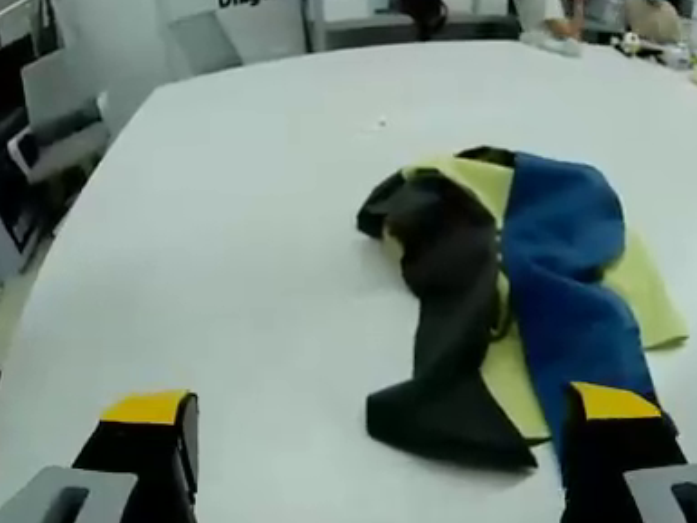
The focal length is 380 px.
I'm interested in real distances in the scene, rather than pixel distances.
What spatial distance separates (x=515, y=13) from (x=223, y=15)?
195.9 cm

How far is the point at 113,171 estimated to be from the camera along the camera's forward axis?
0.528 metres

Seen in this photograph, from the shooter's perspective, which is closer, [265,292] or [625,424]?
[625,424]

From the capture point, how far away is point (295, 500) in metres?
0.187

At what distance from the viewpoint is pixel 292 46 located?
7.649 ft

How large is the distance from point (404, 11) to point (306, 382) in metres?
2.309

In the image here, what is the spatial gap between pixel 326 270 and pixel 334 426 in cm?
13.9

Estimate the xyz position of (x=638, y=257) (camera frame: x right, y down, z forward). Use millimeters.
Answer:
(269, 4, 285)

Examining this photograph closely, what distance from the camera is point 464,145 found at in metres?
0.473

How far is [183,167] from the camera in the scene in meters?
0.500

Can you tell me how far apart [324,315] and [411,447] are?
0.120m

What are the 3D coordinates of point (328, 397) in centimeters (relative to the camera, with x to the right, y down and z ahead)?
(-1.4, 8.8, 23.7)

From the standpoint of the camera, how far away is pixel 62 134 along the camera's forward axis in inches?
60.41

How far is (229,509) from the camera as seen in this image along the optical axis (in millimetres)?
182

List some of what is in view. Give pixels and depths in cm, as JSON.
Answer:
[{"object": "crumpled garment", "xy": [515, 304], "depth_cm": 24.2}]

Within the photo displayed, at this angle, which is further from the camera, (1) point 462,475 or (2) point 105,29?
(2) point 105,29

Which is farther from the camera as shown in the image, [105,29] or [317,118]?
[105,29]

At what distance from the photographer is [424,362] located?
0.214m
